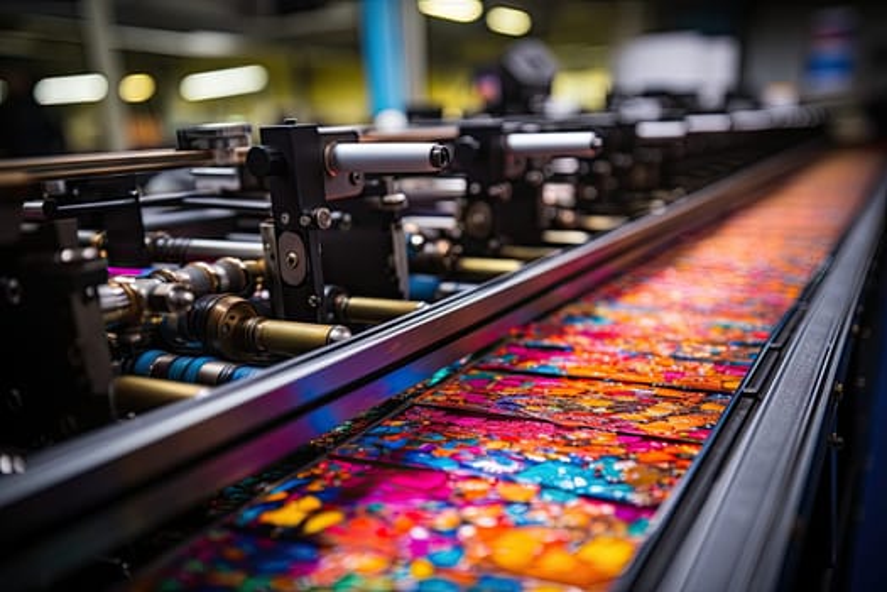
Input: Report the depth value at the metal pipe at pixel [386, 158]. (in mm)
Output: 903 mm
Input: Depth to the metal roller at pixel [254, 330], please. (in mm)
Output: 883 mm
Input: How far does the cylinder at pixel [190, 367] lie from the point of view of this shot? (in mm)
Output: 848 mm
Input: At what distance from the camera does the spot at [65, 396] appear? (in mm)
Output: 719 mm
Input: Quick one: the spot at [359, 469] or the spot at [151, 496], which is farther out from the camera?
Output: The spot at [359, 469]
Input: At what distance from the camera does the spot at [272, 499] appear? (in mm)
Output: 731 mm
